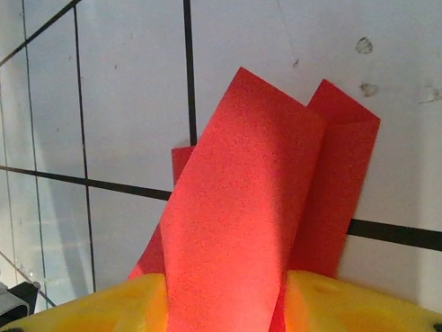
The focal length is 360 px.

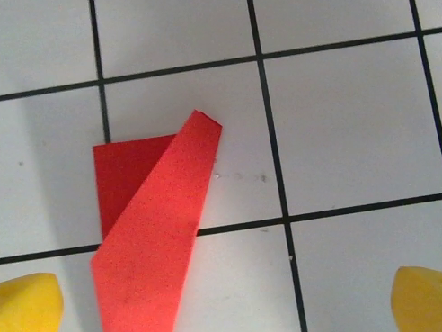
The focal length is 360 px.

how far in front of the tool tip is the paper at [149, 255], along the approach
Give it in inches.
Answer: approx. 3.4 inches
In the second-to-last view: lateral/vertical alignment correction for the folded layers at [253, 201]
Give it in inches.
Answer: 0.3 inches right, 1.0 inches up
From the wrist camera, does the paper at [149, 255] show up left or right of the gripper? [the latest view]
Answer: left
